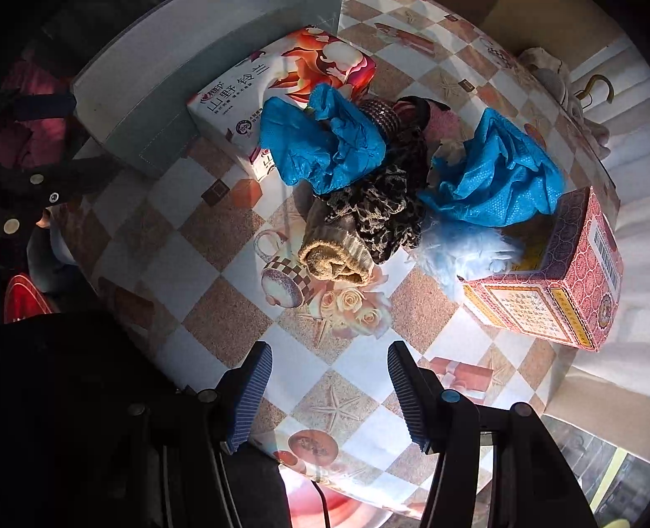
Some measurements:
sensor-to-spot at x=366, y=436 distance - 0.22 meters
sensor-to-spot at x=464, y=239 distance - 0.13 meters
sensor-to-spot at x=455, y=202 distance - 0.13 meters
